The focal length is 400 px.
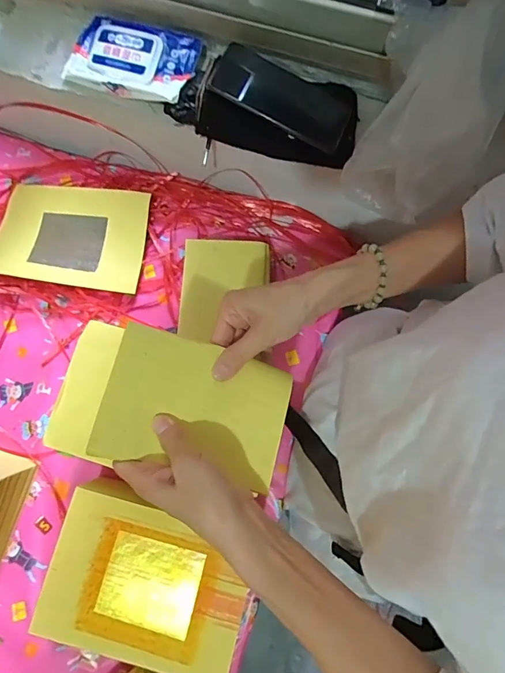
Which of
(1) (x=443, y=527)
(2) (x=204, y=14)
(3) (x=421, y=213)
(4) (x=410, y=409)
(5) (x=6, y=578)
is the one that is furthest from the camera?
(5) (x=6, y=578)

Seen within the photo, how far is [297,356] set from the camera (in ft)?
1.94

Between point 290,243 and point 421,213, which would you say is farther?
point 290,243

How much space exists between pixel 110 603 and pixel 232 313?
0.37m

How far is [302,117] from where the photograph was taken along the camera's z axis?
596 millimetres

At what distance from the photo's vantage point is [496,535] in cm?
18.4

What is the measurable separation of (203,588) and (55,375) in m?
0.36

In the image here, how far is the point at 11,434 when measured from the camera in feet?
1.89

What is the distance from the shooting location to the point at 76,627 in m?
0.45

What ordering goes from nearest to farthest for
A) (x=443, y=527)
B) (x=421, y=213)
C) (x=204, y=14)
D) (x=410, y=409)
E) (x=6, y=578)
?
(x=443, y=527), (x=410, y=409), (x=421, y=213), (x=204, y=14), (x=6, y=578)

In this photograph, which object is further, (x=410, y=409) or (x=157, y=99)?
(x=157, y=99)

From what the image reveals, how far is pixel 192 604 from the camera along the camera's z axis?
0.45 meters

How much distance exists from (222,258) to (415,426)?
0.38m

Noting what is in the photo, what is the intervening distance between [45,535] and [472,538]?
21.85 inches

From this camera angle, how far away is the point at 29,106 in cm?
58.9

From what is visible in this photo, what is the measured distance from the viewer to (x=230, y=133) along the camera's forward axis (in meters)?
0.47

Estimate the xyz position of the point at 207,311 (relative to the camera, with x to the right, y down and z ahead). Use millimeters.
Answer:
(-65, -36, 571)

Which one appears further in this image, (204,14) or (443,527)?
(204,14)

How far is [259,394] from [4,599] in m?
0.48

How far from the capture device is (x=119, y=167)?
0.64 m

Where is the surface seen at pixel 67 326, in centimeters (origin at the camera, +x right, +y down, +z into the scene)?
(-28.3, -1.5, 60.9)

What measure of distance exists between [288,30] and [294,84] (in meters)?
0.06

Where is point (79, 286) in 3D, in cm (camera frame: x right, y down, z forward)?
(-25.5, -7.4, 58.7)
